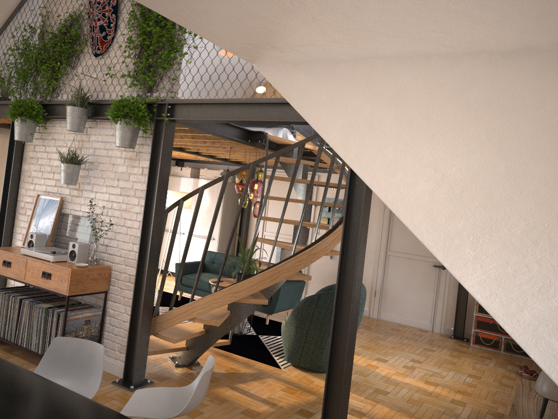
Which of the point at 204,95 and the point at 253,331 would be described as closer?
the point at 253,331

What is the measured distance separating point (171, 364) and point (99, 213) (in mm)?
1670

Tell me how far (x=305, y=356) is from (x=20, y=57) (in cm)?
453

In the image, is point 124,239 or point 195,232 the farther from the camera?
point 195,232

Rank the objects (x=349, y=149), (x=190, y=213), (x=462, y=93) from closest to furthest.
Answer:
(x=462, y=93), (x=349, y=149), (x=190, y=213)

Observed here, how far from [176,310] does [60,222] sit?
66.0 inches

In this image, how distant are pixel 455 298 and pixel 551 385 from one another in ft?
15.8

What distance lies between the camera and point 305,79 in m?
1.51

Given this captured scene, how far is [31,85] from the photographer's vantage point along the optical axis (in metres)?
5.19

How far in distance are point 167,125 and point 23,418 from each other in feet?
9.67

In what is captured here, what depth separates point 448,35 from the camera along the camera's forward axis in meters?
1.16

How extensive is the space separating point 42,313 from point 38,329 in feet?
0.51

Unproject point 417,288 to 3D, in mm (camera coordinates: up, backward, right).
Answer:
(-1593, -7750, 2226)

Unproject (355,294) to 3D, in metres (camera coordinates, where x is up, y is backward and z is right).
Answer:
(-0.71, -3.26, 0.52)

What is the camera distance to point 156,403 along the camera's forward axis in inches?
100

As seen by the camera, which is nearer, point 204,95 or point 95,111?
point 95,111

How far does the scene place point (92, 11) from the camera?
4858 millimetres

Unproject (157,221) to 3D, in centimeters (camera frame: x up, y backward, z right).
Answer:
(-28, -426, -107)

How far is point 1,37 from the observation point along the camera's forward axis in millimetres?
5922

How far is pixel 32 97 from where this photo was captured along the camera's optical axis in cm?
525

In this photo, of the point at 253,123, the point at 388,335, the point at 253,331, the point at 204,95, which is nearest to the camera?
the point at 253,123

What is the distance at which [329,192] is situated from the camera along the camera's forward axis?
8671 mm

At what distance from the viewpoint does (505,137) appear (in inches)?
47.5
